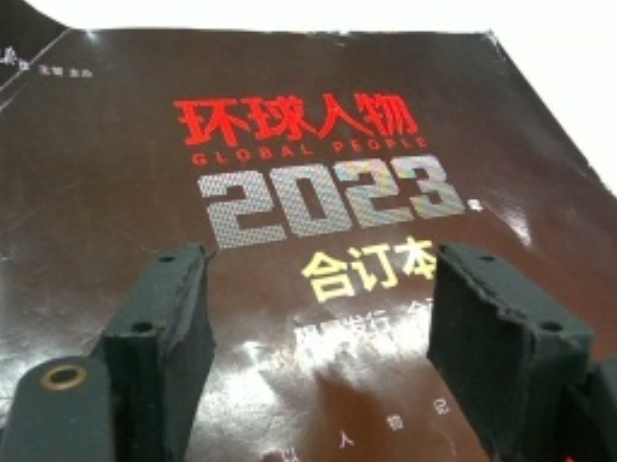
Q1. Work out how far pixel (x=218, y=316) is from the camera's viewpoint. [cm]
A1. ~11.5 centimetres

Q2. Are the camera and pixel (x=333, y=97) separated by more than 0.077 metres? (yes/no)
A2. Yes

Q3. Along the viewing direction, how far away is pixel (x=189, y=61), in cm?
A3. ~15.8 centimetres

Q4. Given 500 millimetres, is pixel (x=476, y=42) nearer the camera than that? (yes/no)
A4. Yes

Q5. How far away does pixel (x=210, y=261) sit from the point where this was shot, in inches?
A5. ~4.8 inches

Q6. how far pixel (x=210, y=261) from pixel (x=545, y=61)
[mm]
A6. ~187 millimetres

